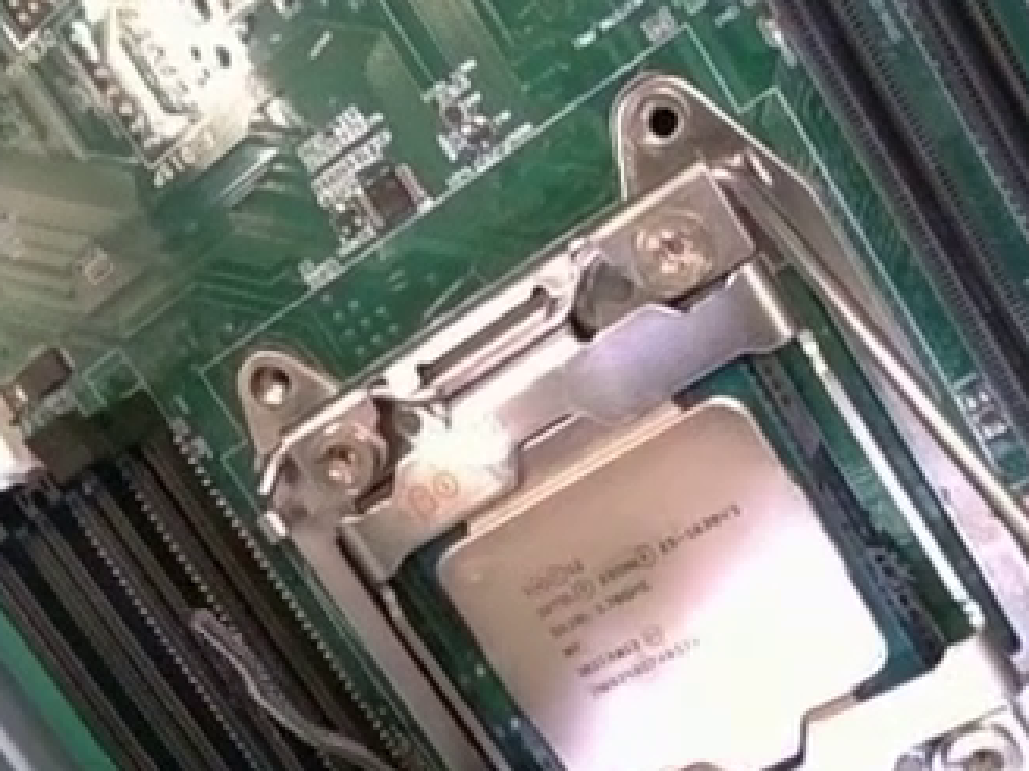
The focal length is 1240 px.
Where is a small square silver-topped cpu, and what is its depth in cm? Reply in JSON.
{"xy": [663, 603], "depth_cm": 14.7}
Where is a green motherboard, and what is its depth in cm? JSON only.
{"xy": [277, 73], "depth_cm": 14.5}
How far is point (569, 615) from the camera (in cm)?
15.1
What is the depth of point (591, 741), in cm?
15.6
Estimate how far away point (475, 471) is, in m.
0.148
